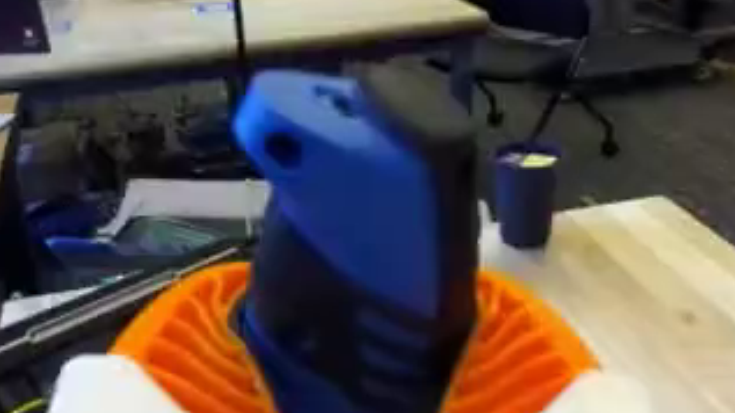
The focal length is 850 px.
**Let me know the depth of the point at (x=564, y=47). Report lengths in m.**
3.592m

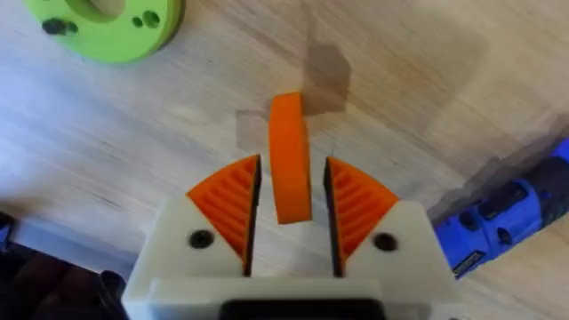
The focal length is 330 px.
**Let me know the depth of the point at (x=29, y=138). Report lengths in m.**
0.260m

